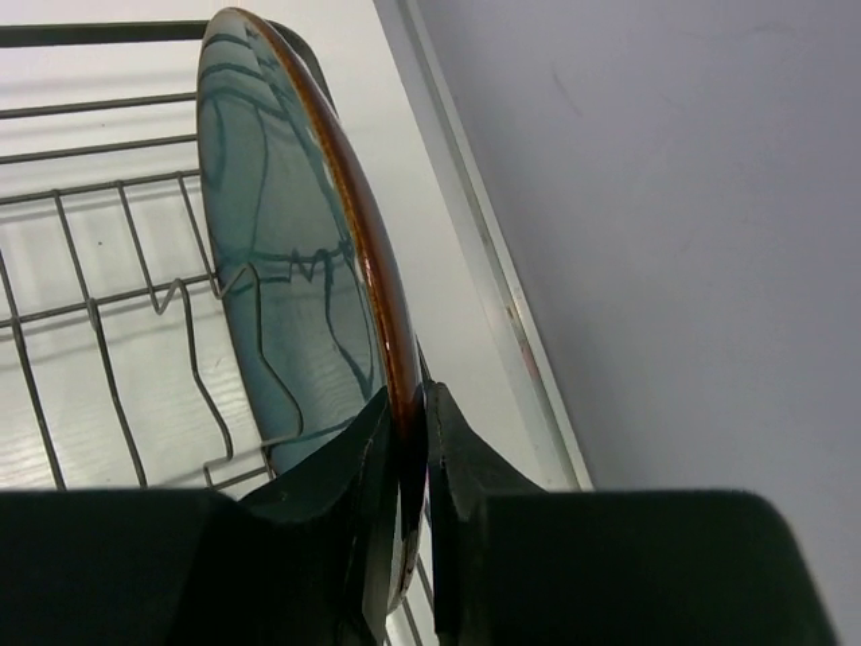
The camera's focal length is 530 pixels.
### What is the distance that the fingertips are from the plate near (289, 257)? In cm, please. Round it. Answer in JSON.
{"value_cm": 8}

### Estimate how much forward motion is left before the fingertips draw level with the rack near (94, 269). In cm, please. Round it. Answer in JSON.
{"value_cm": 13}

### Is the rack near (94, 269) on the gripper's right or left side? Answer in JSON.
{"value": "left"}

